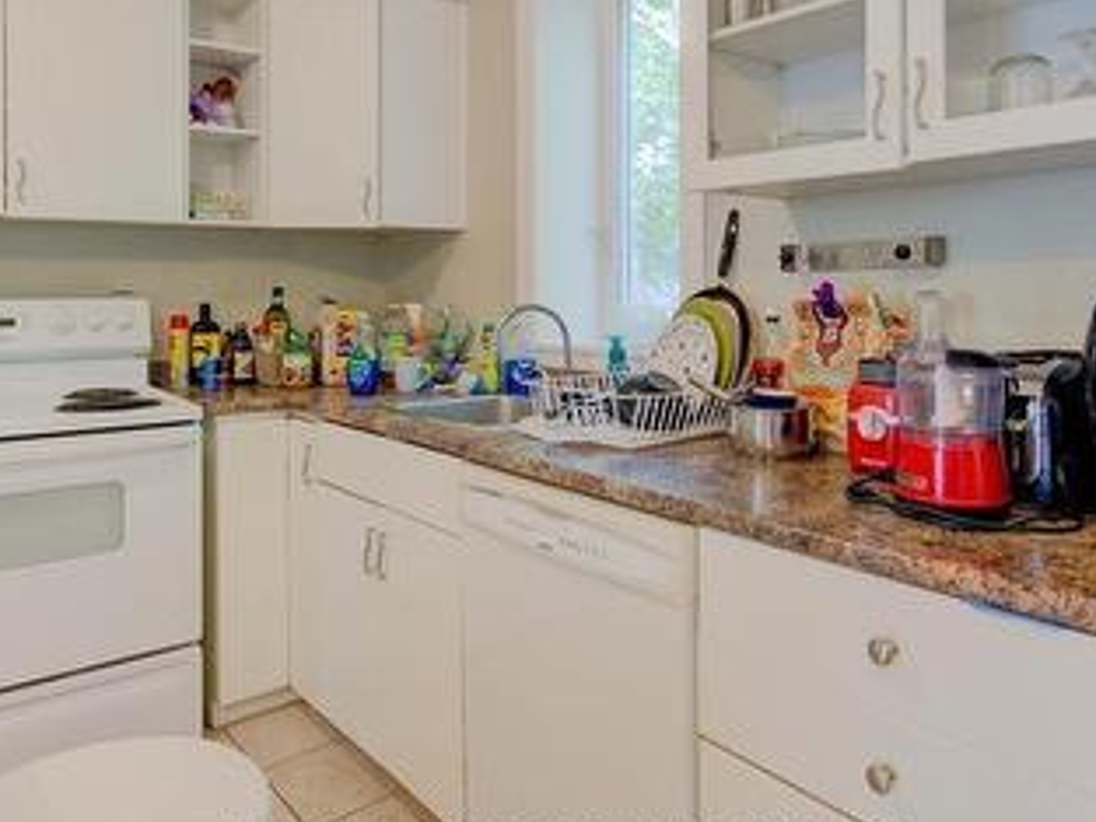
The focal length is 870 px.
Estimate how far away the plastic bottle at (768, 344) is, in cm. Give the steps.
Endpoints: (768, 310), (768, 388)
Physical size: about 16.3 cm
Size in the image = 388 - 310 = 78 px
Depth = focal length * physical size / size in the image = 870 * 16.3 / 78 = 181.8 cm
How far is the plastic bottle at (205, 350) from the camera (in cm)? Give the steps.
Endpoints: (206, 301), (206, 390)
Physical size: about 26.2 cm
Size in the image = 390 - 301 = 89 px
Depth = focal length * physical size / size in the image = 870 * 26.2 / 89 = 256.1 cm
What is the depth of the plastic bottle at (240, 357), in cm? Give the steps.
Endpoints: (242, 321), (242, 385)
Physical size: about 19.2 cm
Size in the image = 385 - 321 = 64 px
Depth = focal length * physical size / size in the image = 870 * 19.2 / 64 = 261.0 cm
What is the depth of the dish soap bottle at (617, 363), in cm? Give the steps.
Endpoints: (613, 335), (618, 386)
Physical size: about 12.5 cm
Size in the image = sqrt((618 - 613)^2 + (386 - 335)^2) = 51 px
Depth = focal length * physical size / size in the image = 870 * 12.5 / 51 = 213.2 cm
